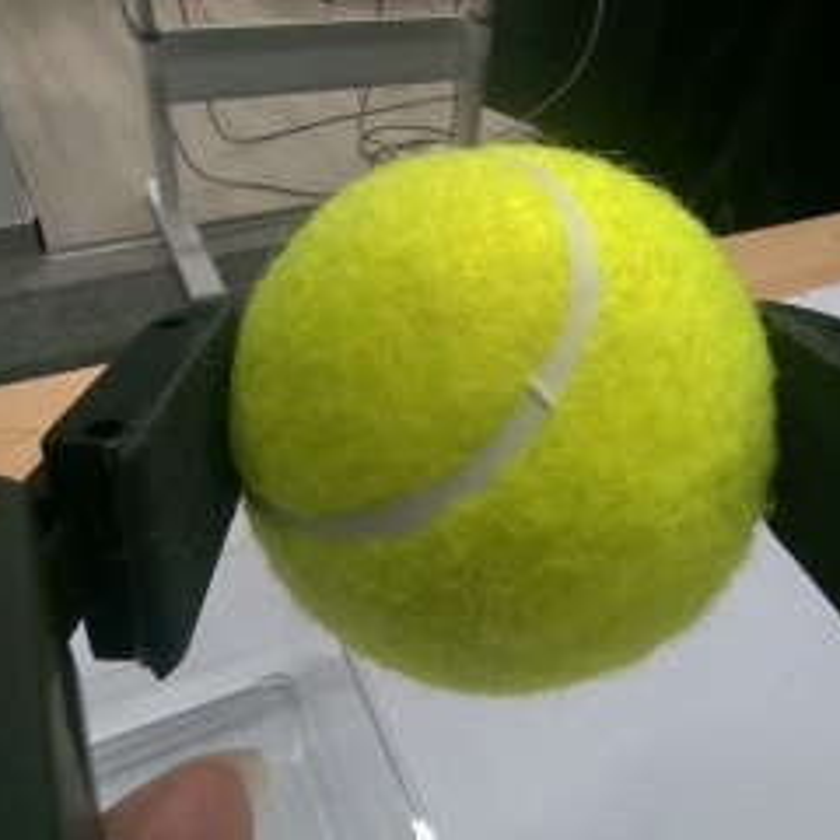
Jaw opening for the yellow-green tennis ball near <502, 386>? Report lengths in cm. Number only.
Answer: 6.5
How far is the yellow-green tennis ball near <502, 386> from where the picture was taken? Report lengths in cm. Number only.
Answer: 7.8
